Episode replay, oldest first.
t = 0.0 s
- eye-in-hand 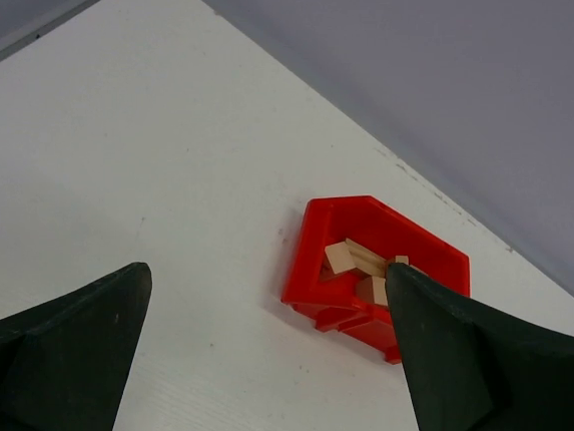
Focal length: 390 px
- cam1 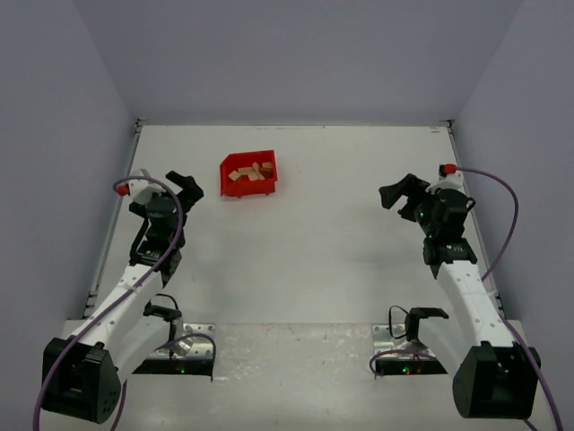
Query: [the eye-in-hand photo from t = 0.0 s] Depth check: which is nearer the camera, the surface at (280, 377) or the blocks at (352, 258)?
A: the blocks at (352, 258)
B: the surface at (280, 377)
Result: B: the surface at (280, 377)
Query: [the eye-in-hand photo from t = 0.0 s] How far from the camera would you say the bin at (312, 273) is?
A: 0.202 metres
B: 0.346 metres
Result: B: 0.346 metres
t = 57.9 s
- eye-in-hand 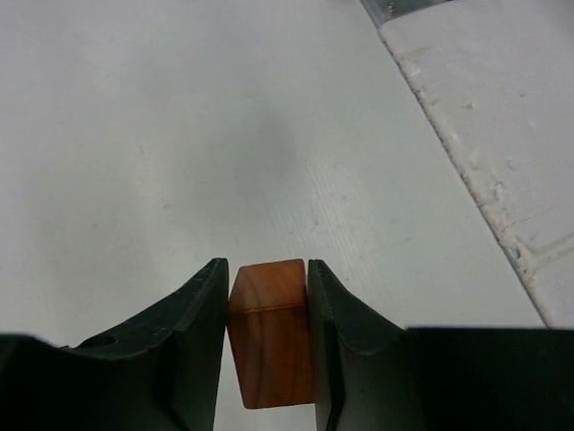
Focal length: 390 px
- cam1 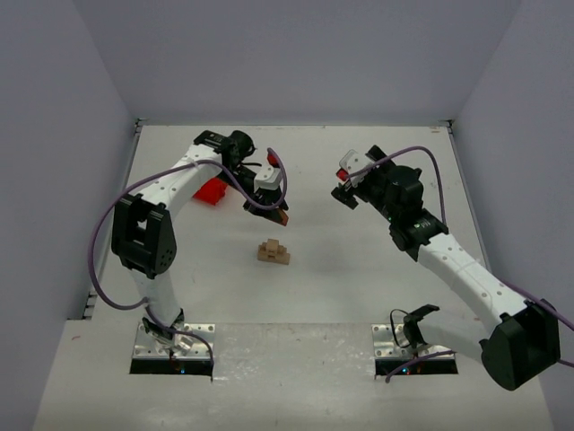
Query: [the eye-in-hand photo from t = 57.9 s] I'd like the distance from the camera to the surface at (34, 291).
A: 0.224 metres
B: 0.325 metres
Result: B: 0.325 metres
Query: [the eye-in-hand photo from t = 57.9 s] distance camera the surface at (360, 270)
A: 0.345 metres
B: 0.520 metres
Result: A: 0.345 metres
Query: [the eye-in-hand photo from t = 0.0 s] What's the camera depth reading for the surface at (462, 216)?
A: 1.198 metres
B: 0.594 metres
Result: B: 0.594 metres
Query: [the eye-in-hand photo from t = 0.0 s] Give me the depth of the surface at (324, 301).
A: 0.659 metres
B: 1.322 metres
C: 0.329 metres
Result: C: 0.329 metres
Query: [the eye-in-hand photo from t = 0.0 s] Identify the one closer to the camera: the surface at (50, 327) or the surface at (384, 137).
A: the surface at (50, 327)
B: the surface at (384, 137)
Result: A: the surface at (50, 327)
